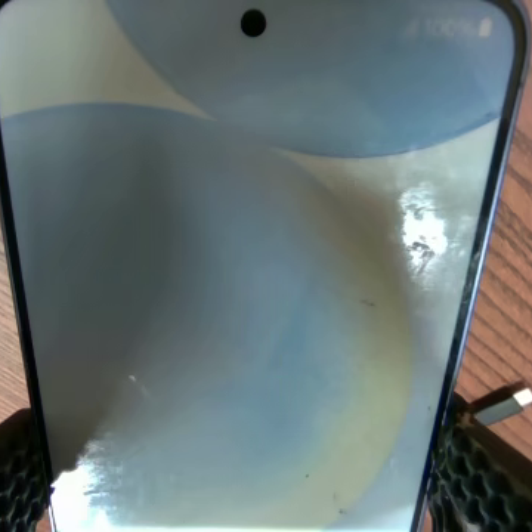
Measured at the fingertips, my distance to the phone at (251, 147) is 0.057 meters.
